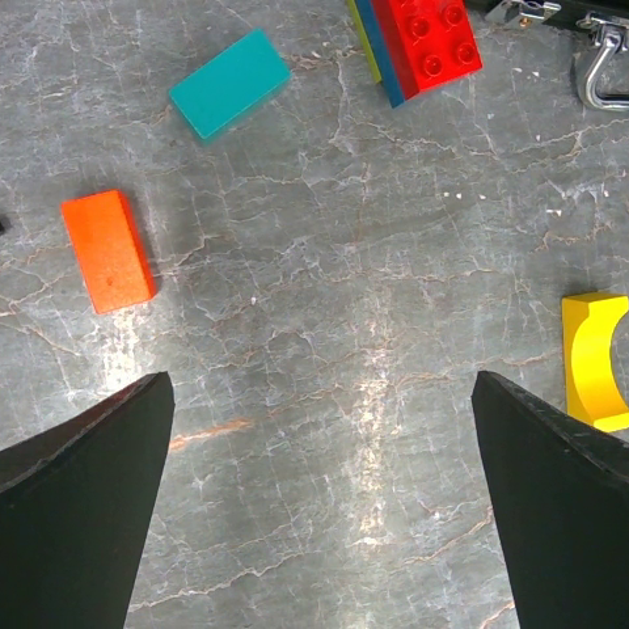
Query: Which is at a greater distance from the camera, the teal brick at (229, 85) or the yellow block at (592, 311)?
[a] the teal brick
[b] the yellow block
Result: [b]
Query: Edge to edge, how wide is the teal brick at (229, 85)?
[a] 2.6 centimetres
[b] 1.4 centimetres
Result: [a]
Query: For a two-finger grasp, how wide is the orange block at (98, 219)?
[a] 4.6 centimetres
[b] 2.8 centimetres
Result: [b]
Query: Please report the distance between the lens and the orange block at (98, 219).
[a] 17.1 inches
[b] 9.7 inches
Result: [b]
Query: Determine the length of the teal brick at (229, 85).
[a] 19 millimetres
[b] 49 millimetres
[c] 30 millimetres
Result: [b]
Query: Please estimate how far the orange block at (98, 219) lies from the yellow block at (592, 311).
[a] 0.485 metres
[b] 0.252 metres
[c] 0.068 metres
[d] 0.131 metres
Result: [b]
